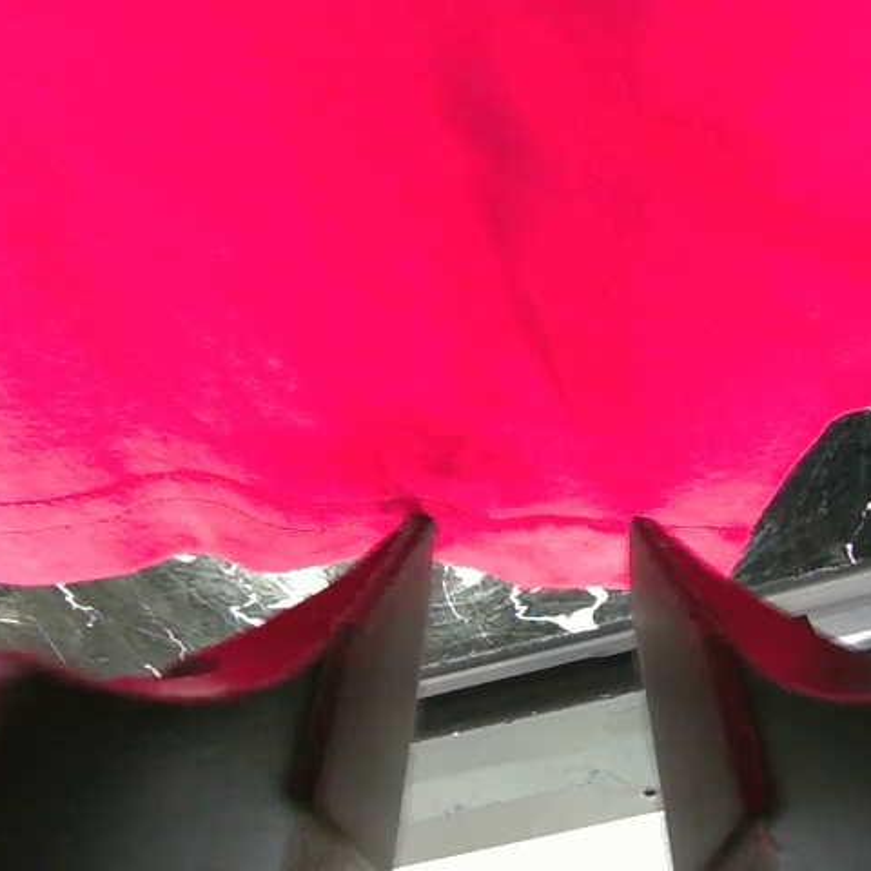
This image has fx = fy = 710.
What's the distance between the gripper's fingertips and the crimson cloth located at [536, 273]? Report lengths in centimetres.
=> 6.1
